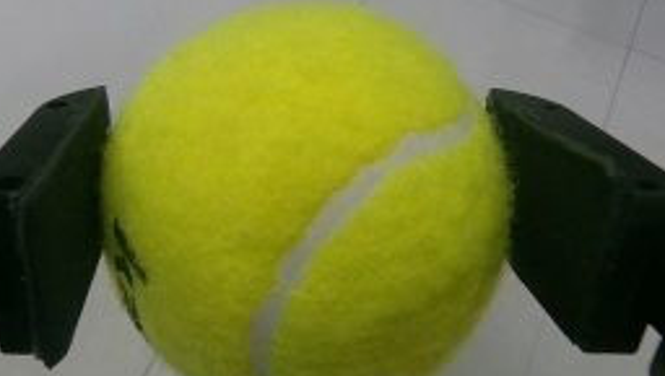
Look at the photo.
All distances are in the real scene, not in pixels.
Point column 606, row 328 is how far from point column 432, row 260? 3.1 centimeters
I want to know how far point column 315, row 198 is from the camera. 7.2 centimeters
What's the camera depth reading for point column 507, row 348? 16.5 centimeters
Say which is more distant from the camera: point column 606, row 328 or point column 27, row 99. point column 27, row 99
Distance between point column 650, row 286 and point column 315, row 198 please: 5.0 centimeters
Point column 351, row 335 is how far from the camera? 7.7 centimeters
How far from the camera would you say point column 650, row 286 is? 8.6 centimeters
